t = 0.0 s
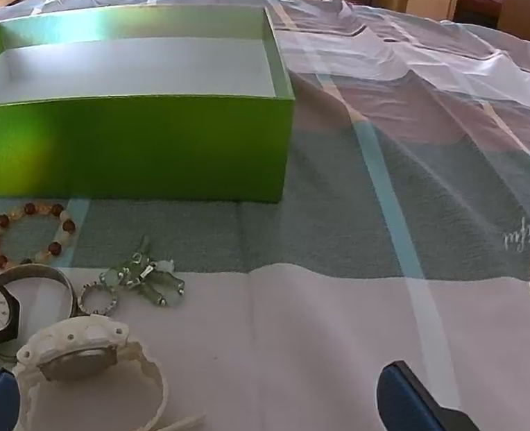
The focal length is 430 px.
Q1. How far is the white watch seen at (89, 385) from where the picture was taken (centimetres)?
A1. 16.9

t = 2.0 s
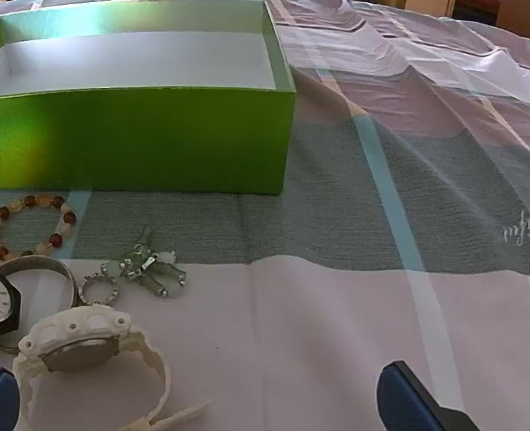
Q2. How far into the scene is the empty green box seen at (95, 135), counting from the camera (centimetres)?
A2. 23.3

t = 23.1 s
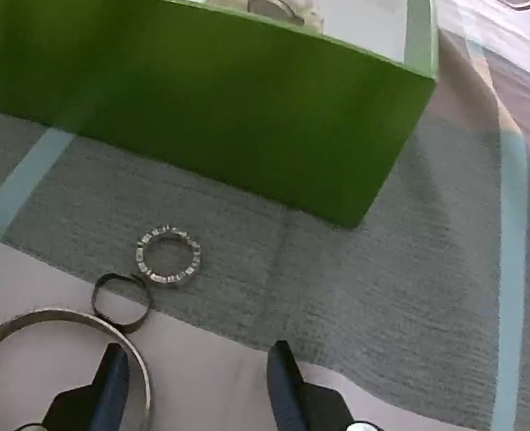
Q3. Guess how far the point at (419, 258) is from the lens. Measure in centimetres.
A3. 16.1

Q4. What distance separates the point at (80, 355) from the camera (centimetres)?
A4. 11.9

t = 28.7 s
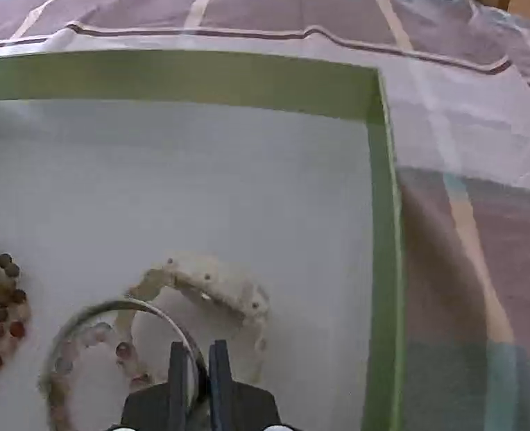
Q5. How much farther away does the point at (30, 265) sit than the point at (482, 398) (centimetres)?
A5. 3.3

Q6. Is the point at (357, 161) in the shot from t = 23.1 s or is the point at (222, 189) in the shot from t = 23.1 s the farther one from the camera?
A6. point at (222, 189) in the shot from t = 23.1 s

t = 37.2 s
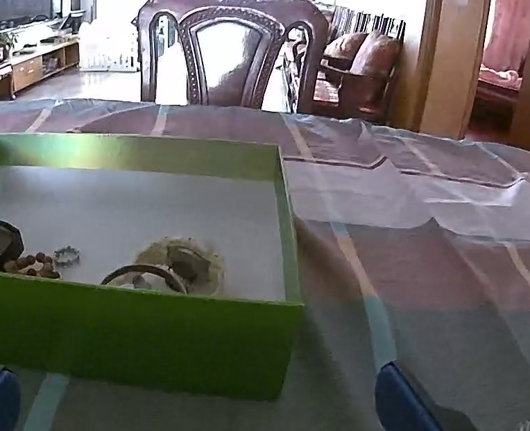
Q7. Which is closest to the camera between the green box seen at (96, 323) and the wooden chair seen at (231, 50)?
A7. green box

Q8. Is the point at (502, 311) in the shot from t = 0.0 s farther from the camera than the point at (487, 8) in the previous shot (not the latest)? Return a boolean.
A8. False

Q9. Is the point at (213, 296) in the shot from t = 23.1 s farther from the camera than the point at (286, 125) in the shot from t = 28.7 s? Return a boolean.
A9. False

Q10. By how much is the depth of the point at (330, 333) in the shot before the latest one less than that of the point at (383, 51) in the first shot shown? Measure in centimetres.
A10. 31.6

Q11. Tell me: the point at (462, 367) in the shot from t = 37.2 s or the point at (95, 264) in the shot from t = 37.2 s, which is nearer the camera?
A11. point at (462, 367) in the shot from t = 37.2 s

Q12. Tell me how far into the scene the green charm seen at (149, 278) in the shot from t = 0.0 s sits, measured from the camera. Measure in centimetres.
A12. 21.8

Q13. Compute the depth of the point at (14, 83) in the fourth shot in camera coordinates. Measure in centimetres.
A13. 22.7

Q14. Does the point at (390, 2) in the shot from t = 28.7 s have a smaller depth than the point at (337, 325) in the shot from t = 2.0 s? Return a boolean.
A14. False

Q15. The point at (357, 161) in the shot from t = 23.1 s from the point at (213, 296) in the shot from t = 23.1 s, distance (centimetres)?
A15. 6.4

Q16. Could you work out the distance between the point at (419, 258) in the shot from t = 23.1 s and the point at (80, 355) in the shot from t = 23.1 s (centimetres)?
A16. 12.8

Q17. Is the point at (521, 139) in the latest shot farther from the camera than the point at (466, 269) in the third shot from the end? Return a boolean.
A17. True

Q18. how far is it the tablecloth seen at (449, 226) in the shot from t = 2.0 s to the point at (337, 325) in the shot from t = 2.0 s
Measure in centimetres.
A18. 12.1

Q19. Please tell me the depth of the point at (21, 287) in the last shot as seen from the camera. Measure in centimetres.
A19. 18.3

